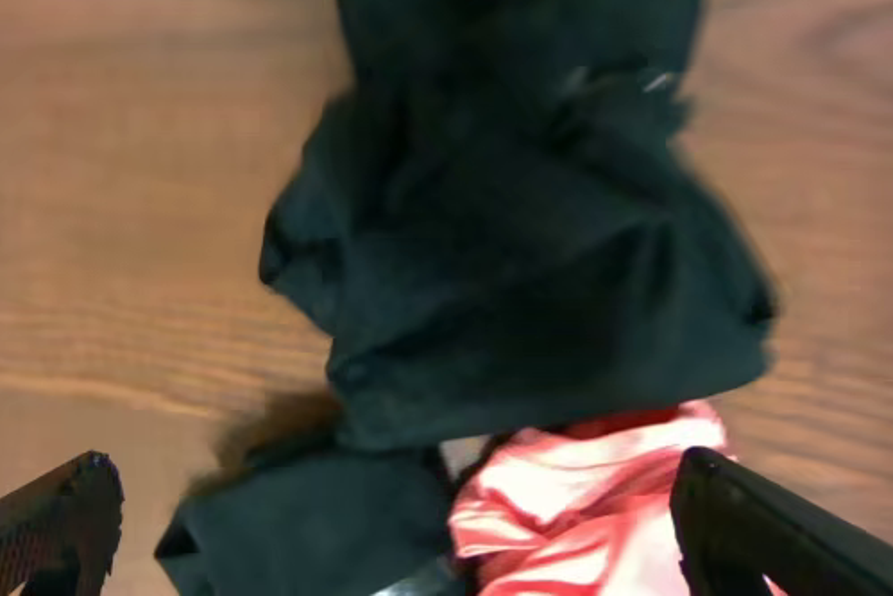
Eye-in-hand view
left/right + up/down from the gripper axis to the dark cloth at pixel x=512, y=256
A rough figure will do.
6cm to the right, 4cm down

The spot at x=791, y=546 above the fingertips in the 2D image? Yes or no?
no

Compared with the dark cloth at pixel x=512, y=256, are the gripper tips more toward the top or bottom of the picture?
bottom

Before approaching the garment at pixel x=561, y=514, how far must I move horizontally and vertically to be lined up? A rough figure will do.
9cm to the right, 16cm down

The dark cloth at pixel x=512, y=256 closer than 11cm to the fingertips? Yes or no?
no

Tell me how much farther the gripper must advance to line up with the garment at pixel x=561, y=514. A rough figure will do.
about 13cm

